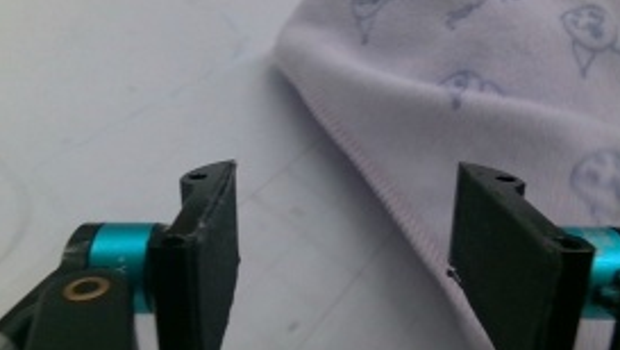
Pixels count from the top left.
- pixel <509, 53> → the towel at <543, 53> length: 0.5 inches
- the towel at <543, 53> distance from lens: 7.0 inches
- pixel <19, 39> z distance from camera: 8.1 inches
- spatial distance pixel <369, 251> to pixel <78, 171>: 4.1 inches
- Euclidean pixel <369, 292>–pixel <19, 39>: 7.0 inches
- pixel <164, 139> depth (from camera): 7.4 inches
